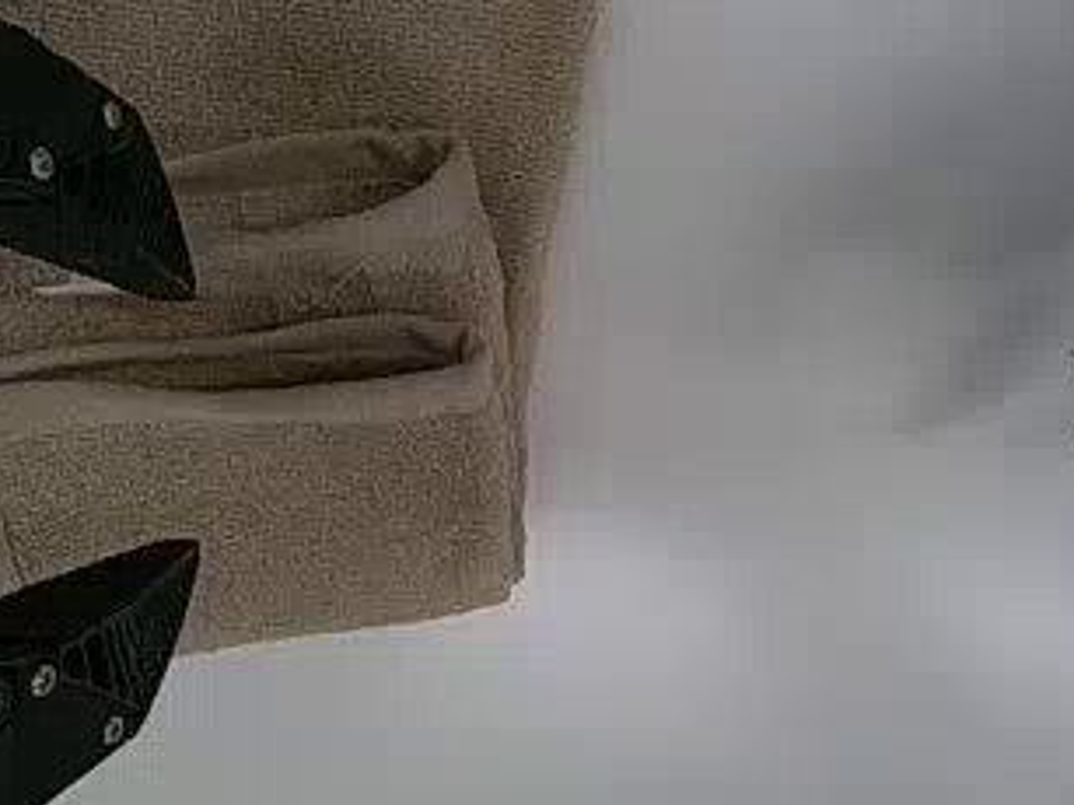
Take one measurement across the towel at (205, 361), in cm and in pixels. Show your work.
Physical size ≈ 16.6 cm
Edges: (177, 163), (245, 641)
Apparent size = √((245 - 177)² + (641 - 163)²) = 483 px
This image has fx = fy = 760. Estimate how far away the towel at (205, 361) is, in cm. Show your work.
Depth = focal length × physical size / apparent size = 760 × 16.6 / 483 = 26.1 cm
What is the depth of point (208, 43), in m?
0.21
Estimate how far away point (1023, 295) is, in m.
0.33
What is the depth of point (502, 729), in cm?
37.1
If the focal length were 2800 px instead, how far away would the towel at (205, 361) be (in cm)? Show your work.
Depth = focal length × physical size / apparent size = 2800 × 16.6 / 483 = 96.2 cm
